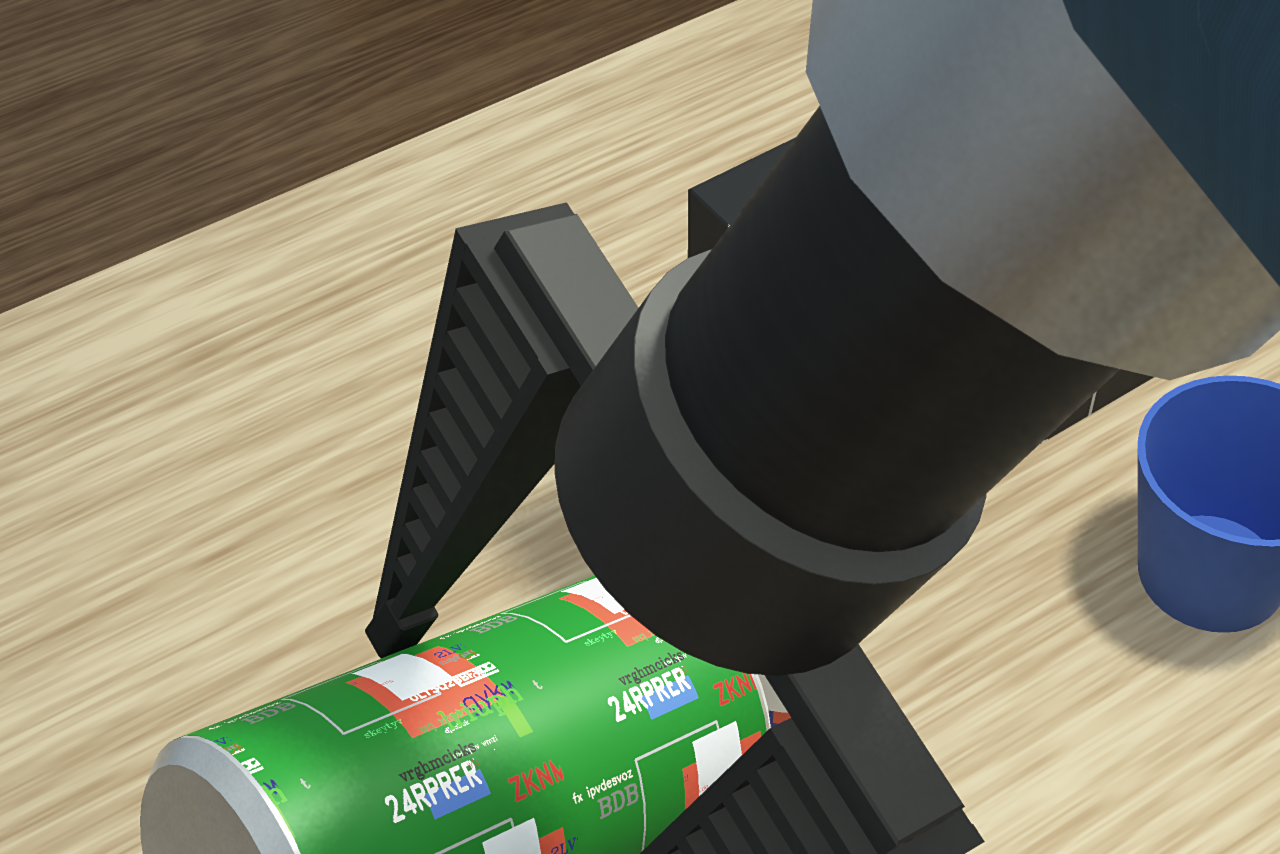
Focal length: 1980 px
Please report the distance between the lens and the spot at (1278, 418).
[1] 80.9 cm [2] 124.6 cm [3] 34.1 cm [4] 52.5 cm
1
The cup @ (1221, 488) — depth?
[1] 34.0 cm [2] 21.6 cm [3] 53.4 cm [4] 84.0 cm
4
I'm trying to figure out if the spot at (342, 164) or the spot at (1068, 205) is closer to the camera. Which?
[1] the spot at (342, 164) [2] the spot at (1068, 205)
2
is the spot at (75, 200) behind the spot at (494, 609) depth-wise
[1] Yes [2] No
1
